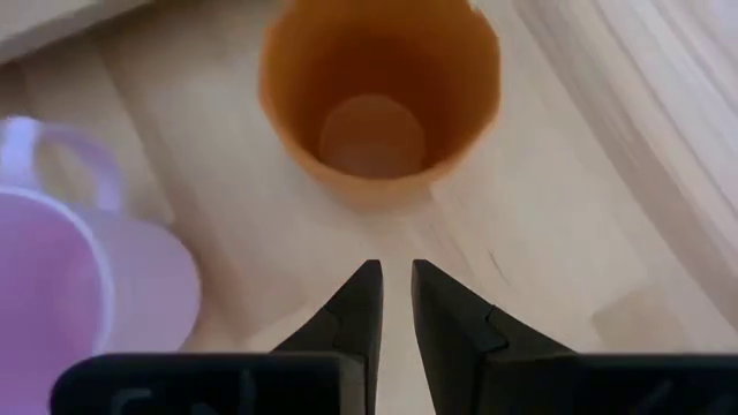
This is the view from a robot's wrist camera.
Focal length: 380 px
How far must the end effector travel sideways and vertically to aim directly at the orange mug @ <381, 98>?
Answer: 0.1 cm left and 3.9 cm up should do it.
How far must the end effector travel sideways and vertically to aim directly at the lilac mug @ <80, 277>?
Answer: 16.7 cm left and 5.0 cm down should do it.
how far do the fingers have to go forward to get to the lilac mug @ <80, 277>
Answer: About 8.1 cm along the axis.
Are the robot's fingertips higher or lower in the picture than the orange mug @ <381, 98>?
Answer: In the picture, the robot's fingertips appear lower than the orange mug @ <381, 98>.
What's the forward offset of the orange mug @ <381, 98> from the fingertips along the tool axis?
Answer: Around 14.3 cm to go.
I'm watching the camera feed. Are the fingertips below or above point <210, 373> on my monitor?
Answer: The fingertips appear above point <210, 373> in the picture.
